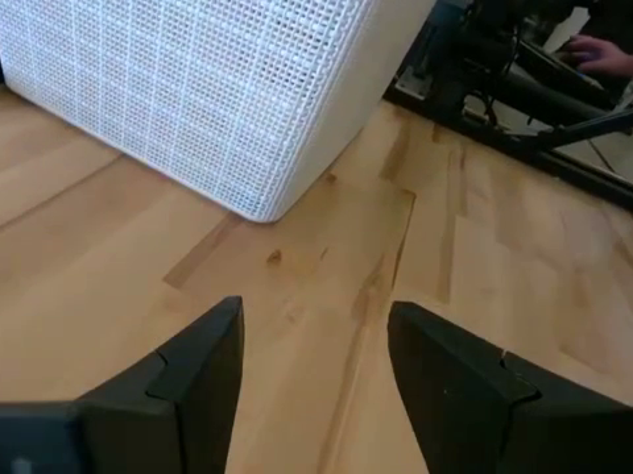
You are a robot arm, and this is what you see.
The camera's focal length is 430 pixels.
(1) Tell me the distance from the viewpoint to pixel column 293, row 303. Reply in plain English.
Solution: It's roughly 270 mm from the lens.
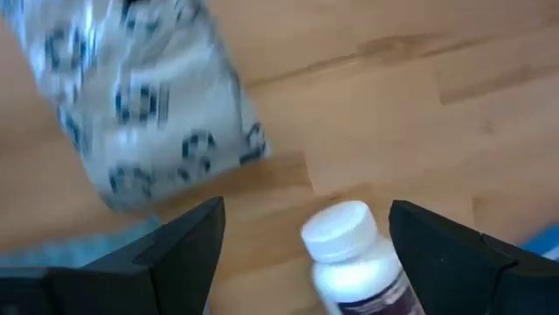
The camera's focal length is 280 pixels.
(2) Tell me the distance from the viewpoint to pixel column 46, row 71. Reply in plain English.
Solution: It's roughly 164 mm from the lens.
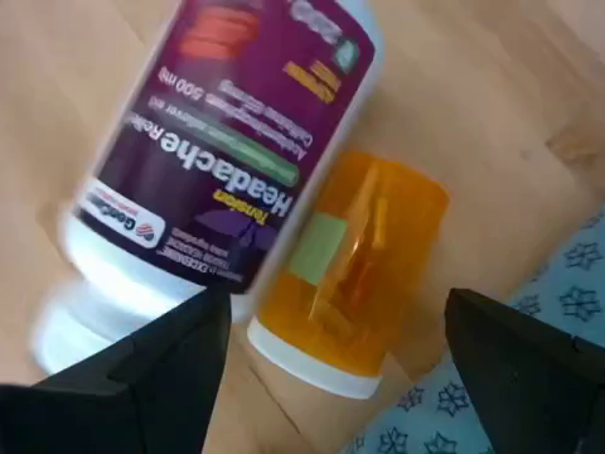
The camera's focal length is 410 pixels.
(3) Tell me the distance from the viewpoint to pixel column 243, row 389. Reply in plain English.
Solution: It's roughly 169 mm from the lens.
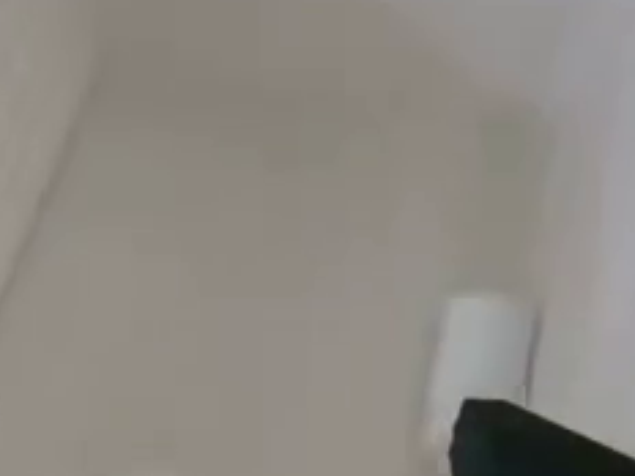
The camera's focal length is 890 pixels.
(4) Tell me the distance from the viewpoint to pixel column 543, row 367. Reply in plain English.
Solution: It's roughly 419 mm from the lens.
